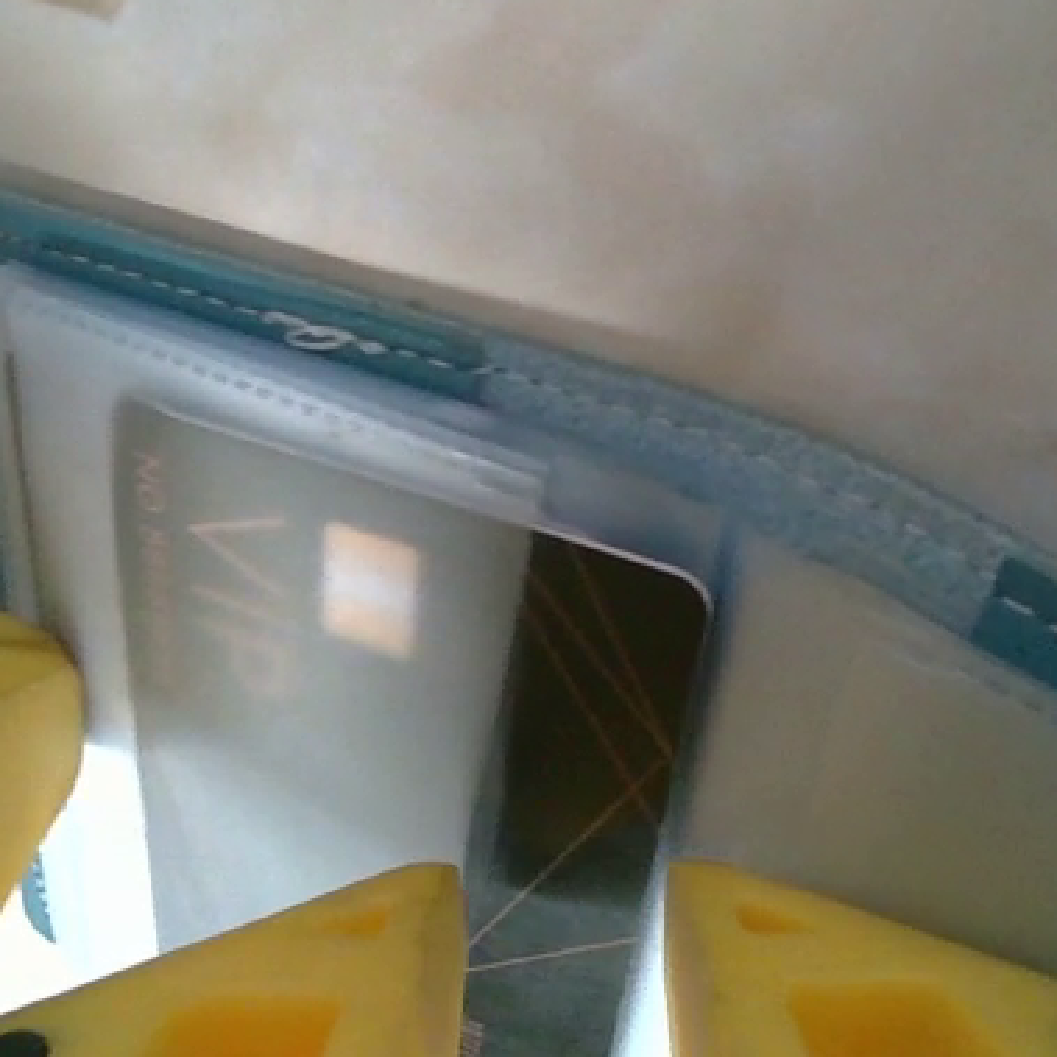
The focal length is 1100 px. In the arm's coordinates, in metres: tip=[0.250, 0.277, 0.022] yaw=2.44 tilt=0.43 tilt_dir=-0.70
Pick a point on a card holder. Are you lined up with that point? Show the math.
Card holder: pixel (952, 737)
Going straight down, the gripper lands at: (591, 870)
Error right in the image ~ 0.027 m
Error up in the image ~ 0.022 m
Image right, in the arm's axes = (cos(yaw), sin(yaw)) = (cos(2.44), sin(2.44)) = (-0.764, 0.645)
Image up, in the arm's axes = (-sin(yaw), cos(yaw)) = (-0.645, -0.764)
Move = error right * image right + error up * image up = 0.027 * (-0.764, 0.645) + 0.022 * (-0.645, -0.764) = (-0.035, 0.001) m
Goal = tip + move = (0.250, 0.277) + (-0.035, 0.001) = (0.215, 0.278) m
Distance to move = sqrt((-0.035)**2 + 0.001**2) = 0.035 m
Lined up (within 0.02 m)? 0.035 >= 0.02, so no
